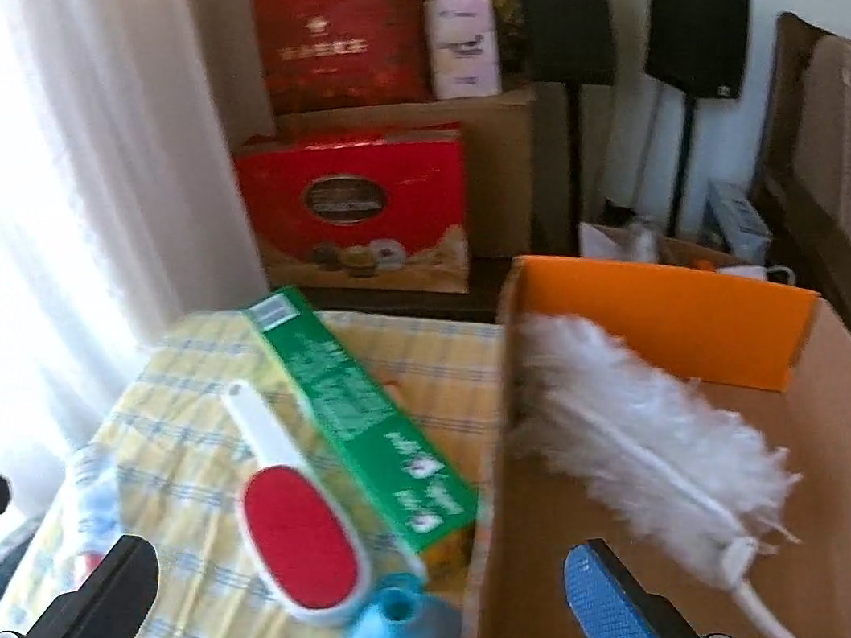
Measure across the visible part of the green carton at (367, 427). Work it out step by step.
Physical size ≈ 4.2 cm
Endpoints: (335, 451), (397, 406)
Size in the image = √((397 − 335)² + (451 − 406)²) = 77 px
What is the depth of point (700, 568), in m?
0.208
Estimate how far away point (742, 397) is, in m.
0.275
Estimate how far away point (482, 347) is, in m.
0.367
